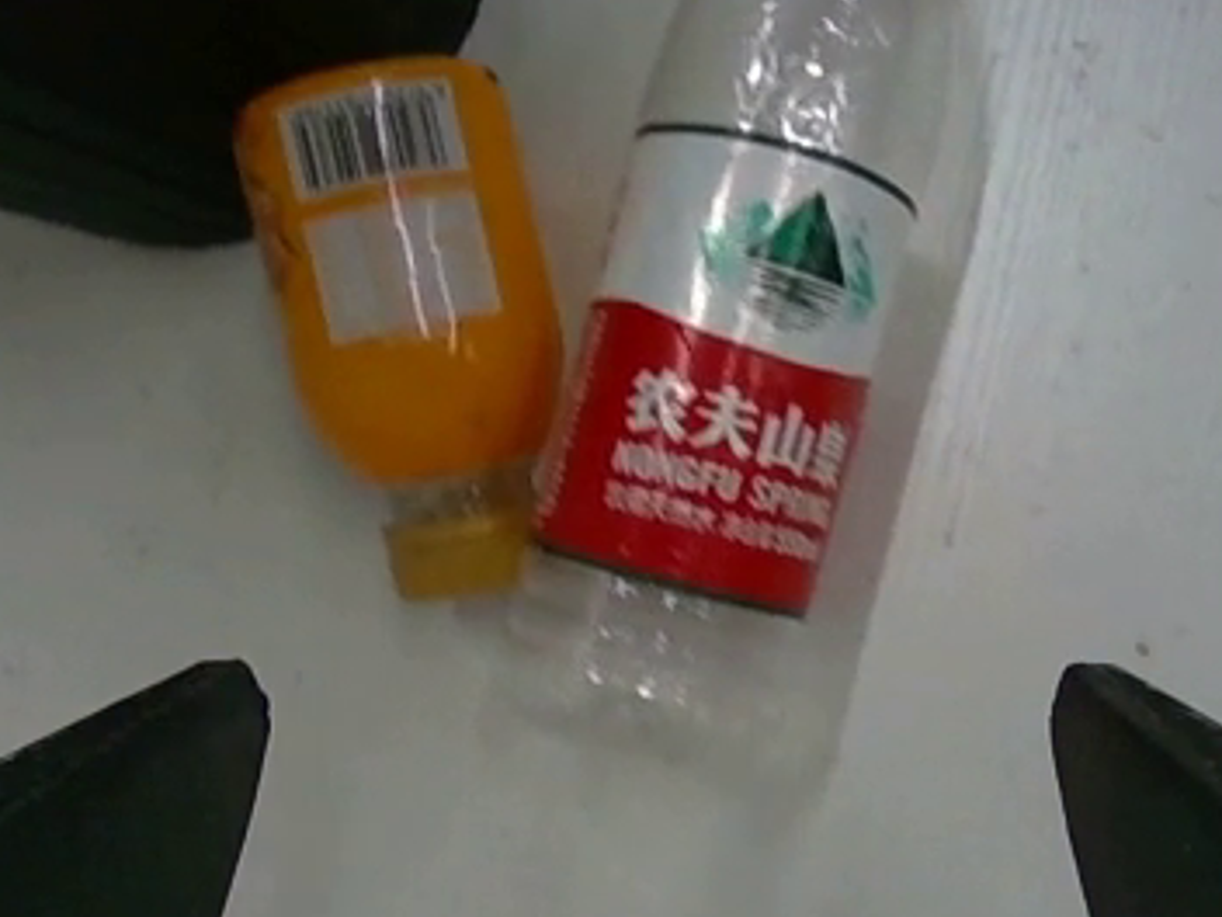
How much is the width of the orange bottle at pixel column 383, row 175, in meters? Roughly 0.058m.
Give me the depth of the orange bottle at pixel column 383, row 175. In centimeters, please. Roughly 28.5cm.
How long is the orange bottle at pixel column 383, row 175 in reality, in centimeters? Roughly 11.6cm.
